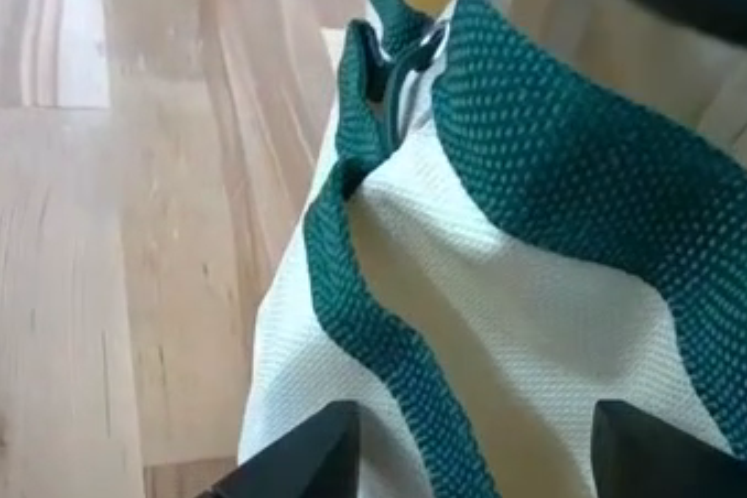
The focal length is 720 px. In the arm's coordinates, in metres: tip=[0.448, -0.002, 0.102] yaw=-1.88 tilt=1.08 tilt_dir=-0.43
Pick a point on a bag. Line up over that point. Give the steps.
Bag: pixel (626, 228)
Where the gripper would land: (484, 448)
Offset right in the picture ≈ 0.008 m
Offset up in the picture ≈ 0.011 m
Picture right, in the arm's axes = (cos(yaw), sin(yaw)) = (cos(-1.88), sin(-1.88)) = (-0.304, -0.953)
Picture up, in the arm's axes = (-sin(yaw), cos(yaw)) = (0.953, -0.304)
Move = offset right × picture right + offset up × picture up = 0.008 × (-0.304, -0.953) + 0.011 × (0.953, -0.304) = (0.008, -0.011) m
Target = tip + move = (0.448, -0.002) + (0.008, -0.011) = (0.456, -0.013) m
Distance to move = √(0.008² + (-0.011)²) = 0.014 m
Lined up before moving (within 0.02 m)? 0.014 < 0.02, so yes
